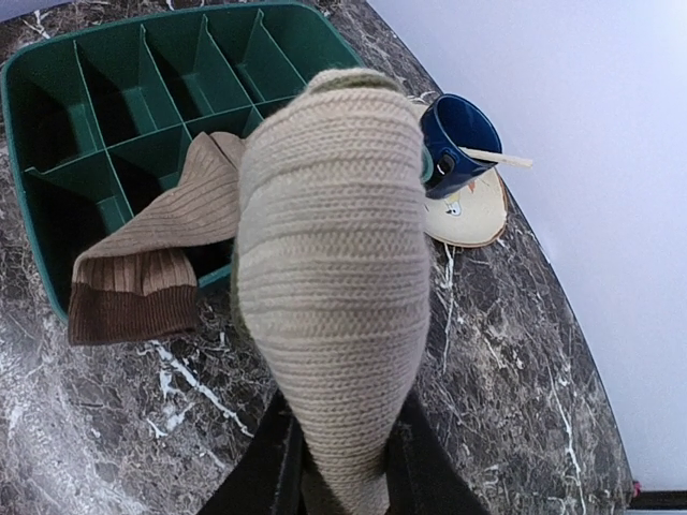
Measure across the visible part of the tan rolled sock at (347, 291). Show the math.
True size ≈ 3.9 cm
Edge pixels: (235, 291), (428, 291)
Apparent size = 428 − 235 = 193 px
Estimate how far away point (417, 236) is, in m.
0.067
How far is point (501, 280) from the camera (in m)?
0.424
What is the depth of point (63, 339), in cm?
21.3
